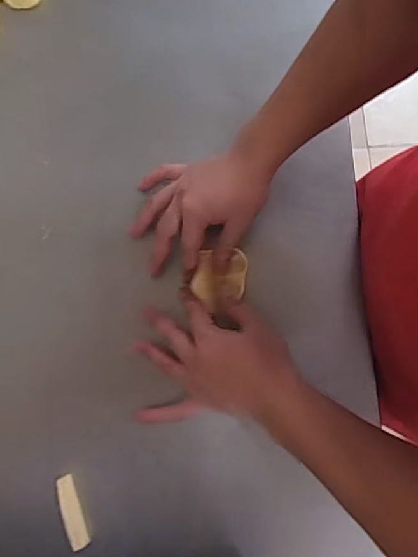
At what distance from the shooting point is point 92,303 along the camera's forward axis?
551 mm

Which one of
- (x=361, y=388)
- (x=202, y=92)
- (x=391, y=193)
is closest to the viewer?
(x=391, y=193)

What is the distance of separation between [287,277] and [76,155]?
0.941ft

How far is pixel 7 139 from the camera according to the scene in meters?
0.57

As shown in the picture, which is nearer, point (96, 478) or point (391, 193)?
point (391, 193)

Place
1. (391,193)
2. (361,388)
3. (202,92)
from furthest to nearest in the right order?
(202,92)
(361,388)
(391,193)

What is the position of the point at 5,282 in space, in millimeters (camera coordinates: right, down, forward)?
(-220, -2, 557)

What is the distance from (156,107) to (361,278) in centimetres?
31.8

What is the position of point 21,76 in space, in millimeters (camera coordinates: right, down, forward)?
(-230, -254, 581)

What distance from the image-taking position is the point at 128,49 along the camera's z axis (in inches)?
22.73

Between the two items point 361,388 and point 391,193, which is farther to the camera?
point 361,388

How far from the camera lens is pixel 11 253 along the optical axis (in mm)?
560

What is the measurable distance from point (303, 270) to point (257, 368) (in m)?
0.14

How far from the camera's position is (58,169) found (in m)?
0.56

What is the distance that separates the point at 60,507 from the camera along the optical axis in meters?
0.52

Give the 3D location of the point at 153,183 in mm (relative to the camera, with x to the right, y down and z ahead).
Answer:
(-61, -111, 528)

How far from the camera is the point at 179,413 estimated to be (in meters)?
0.49

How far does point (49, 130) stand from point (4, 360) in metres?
0.26

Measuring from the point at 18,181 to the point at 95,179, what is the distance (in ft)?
0.28

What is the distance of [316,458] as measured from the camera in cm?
40.4

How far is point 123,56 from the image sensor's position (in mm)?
576

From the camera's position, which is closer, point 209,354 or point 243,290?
point 209,354

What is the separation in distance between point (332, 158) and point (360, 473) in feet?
1.09
